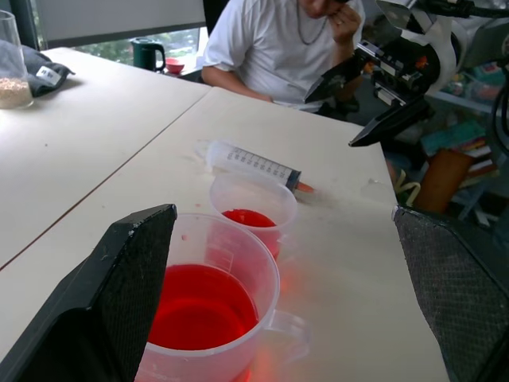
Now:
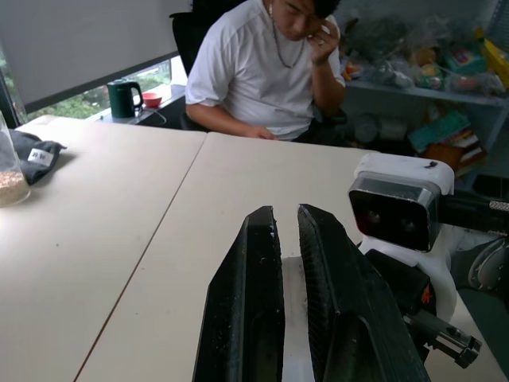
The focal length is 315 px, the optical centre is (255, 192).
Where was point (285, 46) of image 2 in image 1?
[306, 22]
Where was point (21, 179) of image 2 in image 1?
[26, 87]
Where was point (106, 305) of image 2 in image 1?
[77, 194]
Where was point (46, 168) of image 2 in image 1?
[52, 86]
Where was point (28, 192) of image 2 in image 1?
[31, 101]
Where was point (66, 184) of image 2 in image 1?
[67, 102]
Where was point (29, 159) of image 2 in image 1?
[38, 75]
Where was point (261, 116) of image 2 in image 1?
[273, 89]
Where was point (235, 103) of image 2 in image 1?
[249, 72]
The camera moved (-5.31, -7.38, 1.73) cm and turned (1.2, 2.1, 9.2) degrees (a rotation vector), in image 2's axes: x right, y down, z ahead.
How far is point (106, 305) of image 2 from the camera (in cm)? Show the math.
Same point in image 1: (77, 194)
Lens distortion: small
Without the rotation = (77, 194) rotated by (-1.2, -2.1, -9.2) degrees = (64, 231)
Parallax in y = 231 - 305 = -74 px
Pixels from centre = 231 - 192 = 39 px
Depth = (focal length × move down - pixels from centre × move ahead) / parallax = (315 × (-7.38) - 39 × 1.73) / (-74) = (-2324.7 - 67.47) / (-74) = -2392.17 / (-74) = 32.3 cm
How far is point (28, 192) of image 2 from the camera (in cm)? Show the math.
Same point in image 1: (31, 101)
Lens distortion: small
Without the rotation = (31, 101) rotated by (-1.2, -2.1, -9.2) degrees = (3, 144)
Parallax in y = 144 - 192 = -48 px
Pixels from centre = 144 - 192 = -48 px
Depth = (focal length × move down - pixels from centre × move ahead) / parallax = (315 × (-7.38) - (-48) × 1.73) / (-48) = (-2324.7 - (-83.04)) / (-48) = -2241.66 / (-48) = 46.7 cm
